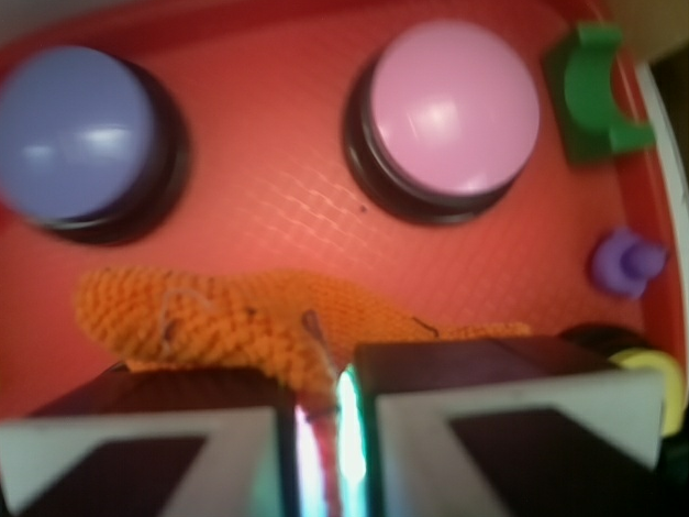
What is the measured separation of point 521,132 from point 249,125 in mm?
120

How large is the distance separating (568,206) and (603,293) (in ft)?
0.163

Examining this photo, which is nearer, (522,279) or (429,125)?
(429,125)

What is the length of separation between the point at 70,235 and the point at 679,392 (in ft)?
0.970

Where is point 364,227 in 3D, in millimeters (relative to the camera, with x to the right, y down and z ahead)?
(10, -15, 177)

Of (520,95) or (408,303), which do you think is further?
(408,303)

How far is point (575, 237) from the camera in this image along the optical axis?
18.6cm

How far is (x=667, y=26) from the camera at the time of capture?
0.150 metres

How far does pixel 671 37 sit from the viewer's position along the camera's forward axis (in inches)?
5.98

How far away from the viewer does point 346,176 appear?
176mm

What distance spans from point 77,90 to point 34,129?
0.075ft

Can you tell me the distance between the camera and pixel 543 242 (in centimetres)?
18.5

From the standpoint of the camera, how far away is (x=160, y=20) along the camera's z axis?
0.505 feet

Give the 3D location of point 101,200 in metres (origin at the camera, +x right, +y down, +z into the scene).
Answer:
(-0.095, -0.023, 0.135)

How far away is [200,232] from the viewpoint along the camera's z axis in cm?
16.9

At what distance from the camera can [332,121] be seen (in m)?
0.175

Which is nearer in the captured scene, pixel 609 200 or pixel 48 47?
pixel 48 47

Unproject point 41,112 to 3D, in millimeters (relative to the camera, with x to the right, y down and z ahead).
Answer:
(-120, -58, 129)

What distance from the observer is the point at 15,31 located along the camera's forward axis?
0.458 ft

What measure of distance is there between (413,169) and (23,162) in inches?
6.08

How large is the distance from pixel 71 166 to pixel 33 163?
16 millimetres
